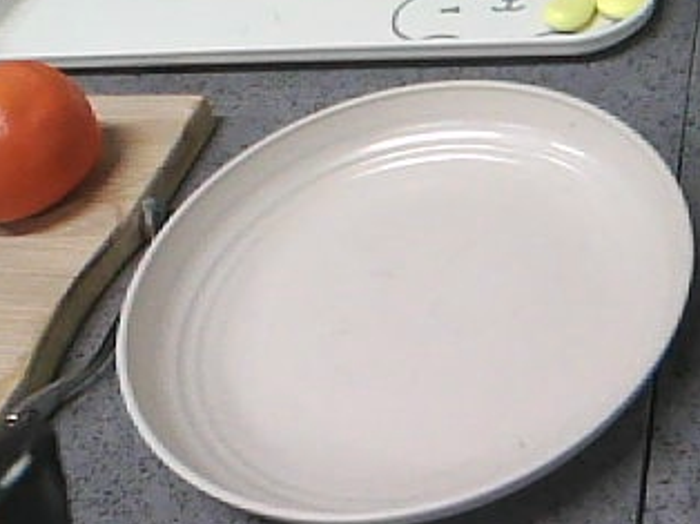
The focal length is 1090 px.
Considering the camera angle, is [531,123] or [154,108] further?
[154,108]

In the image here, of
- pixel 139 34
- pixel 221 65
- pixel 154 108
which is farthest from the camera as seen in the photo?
pixel 139 34

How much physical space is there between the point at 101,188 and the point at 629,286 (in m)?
0.236

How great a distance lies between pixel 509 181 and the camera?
16.32 inches

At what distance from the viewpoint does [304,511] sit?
0.311 meters

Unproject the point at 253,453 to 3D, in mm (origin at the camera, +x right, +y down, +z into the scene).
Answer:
(-31, 61, 356)

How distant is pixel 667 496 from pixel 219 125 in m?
0.283

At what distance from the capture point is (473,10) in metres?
0.509

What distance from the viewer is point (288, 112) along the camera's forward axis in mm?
500

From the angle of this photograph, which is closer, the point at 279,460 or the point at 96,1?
the point at 279,460

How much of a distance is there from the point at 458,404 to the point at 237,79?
0.245 meters

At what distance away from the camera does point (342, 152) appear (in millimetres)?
450

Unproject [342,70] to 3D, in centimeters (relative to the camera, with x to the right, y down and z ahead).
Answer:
(-0.4, -9.1, 51.3)

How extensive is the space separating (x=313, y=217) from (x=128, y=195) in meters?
0.085

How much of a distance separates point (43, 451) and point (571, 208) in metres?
0.307

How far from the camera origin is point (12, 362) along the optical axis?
411 mm

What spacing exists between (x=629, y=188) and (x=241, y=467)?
0.161m

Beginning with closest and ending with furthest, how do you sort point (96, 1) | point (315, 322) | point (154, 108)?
point (315, 322) < point (154, 108) < point (96, 1)

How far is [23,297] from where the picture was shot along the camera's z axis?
1.438 feet

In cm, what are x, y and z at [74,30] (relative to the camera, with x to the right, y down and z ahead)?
(-15.4, -13.0, 61.6)

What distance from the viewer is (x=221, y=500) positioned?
32.3cm

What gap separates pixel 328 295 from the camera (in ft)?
1.324

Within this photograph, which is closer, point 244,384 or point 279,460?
point 279,460
